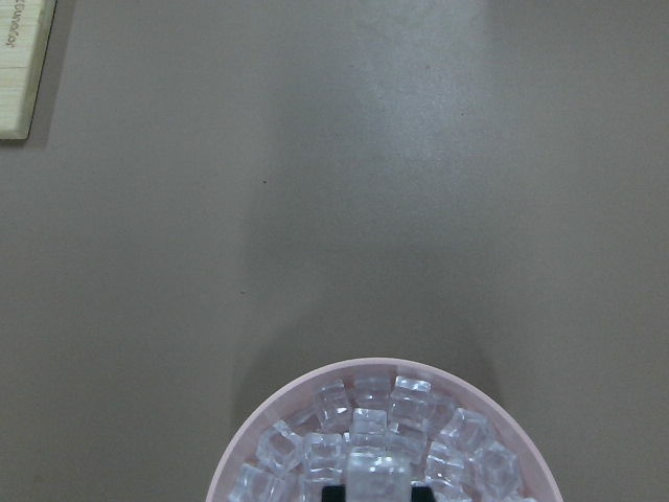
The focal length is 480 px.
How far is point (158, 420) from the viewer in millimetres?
381

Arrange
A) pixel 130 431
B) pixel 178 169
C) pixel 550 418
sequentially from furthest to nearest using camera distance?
1. pixel 178 169
2. pixel 130 431
3. pixel 550 418

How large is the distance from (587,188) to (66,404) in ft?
1.494

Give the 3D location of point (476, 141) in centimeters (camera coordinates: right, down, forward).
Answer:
(11.8, -9.0, 40.5)

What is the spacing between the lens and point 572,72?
41.0 centimetres

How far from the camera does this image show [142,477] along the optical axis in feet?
1.224

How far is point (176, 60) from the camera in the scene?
0.451 meters

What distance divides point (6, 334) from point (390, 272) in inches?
12.92

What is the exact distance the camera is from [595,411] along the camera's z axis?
1.157 feet

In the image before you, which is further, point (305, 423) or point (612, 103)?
point (612, 103)

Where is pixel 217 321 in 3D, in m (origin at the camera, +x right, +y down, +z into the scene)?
(-0.096, 0.059, 0.394)

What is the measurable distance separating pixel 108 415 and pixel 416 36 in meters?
0.414

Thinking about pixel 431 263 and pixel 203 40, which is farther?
pixel 203 40

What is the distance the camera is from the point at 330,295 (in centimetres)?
39.0

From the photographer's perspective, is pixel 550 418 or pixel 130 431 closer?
pixel 550 418

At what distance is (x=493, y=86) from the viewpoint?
16.31 inches

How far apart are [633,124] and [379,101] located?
0.209 m

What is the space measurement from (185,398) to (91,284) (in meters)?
0.128

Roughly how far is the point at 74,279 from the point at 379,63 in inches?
12.81

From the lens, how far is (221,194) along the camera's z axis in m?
0.418

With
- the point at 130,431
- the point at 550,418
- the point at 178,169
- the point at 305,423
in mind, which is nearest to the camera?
the point at 305,423

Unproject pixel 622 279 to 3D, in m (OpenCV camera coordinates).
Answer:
(0.220, 0.023, 0.370)

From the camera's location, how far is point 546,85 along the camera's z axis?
1.345 ft
